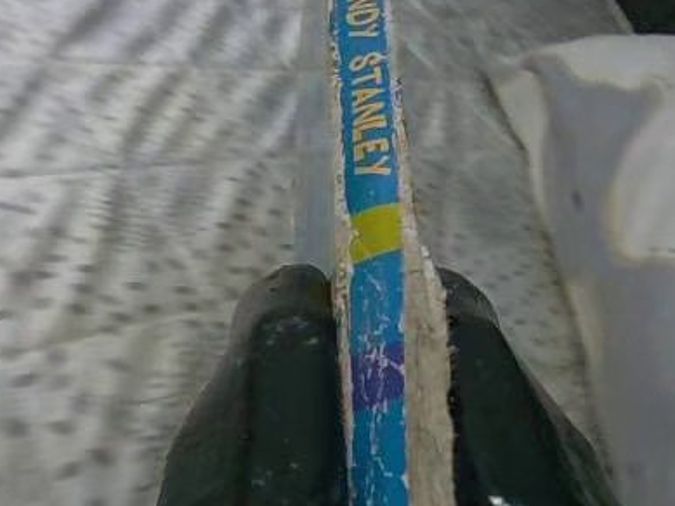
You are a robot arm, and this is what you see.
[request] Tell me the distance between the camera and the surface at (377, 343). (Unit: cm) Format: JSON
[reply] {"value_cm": 6.7}
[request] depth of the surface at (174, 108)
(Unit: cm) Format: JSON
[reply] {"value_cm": 44.1}
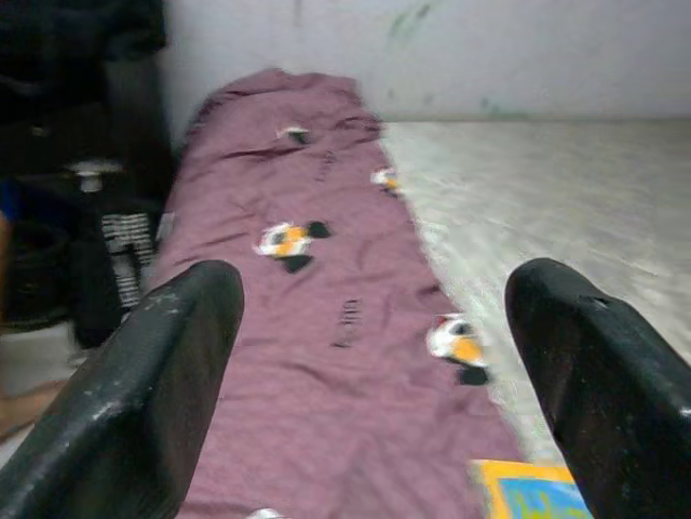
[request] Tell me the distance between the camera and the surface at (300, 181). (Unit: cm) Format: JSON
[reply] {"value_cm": 93.1}
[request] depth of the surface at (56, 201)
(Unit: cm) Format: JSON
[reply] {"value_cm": 100.5}
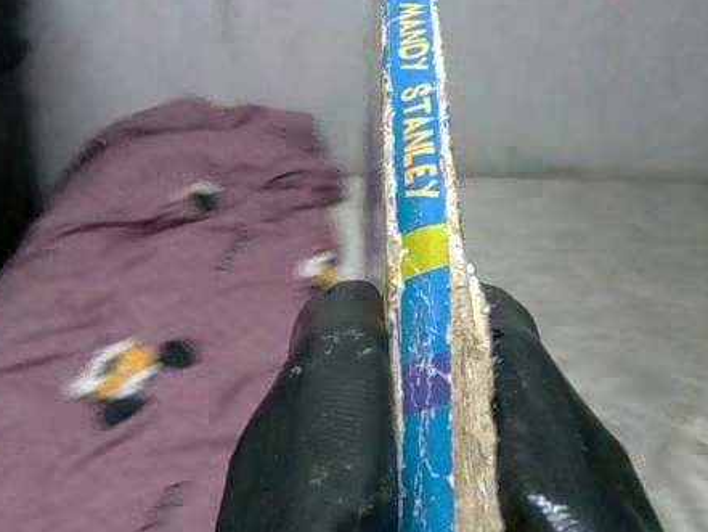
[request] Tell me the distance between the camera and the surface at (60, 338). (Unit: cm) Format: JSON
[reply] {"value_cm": 77.0}
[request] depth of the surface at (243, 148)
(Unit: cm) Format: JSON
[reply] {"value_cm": 117.6}
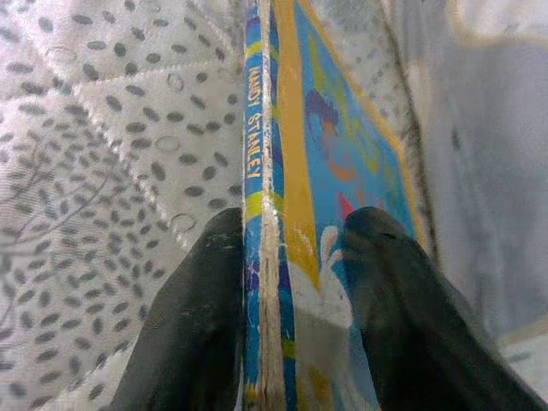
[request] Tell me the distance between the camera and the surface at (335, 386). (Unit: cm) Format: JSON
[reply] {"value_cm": 7.5}
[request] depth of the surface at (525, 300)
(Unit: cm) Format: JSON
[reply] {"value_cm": 17.2}
